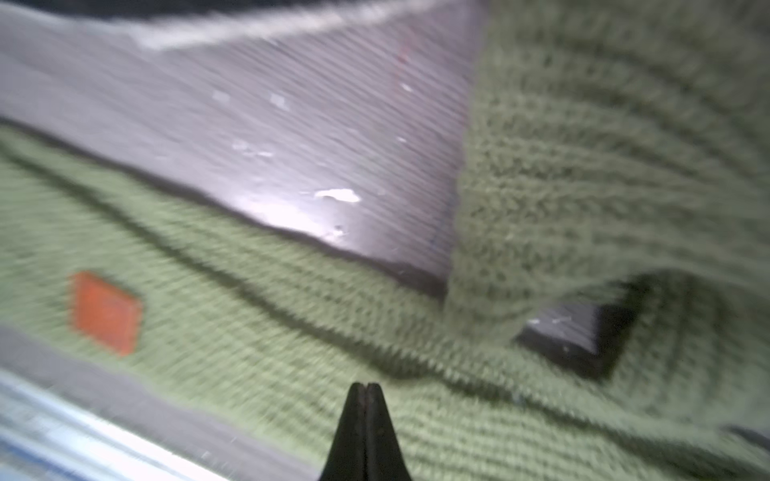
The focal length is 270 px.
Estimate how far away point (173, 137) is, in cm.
10.2
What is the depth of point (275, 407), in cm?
11.6
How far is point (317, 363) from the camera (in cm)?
11.1
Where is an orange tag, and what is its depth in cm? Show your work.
Pixel: (105, 309)
Endpoints: (74, 295), (137, 332)
Size in the image = √((137 - 74)² + (332 - 295)²) = 73 px
Actual size ≈ 3.3 cm
Depth = focal length · actual size / size in the image = 270 · 3.3 / 73 = 12.2 cm
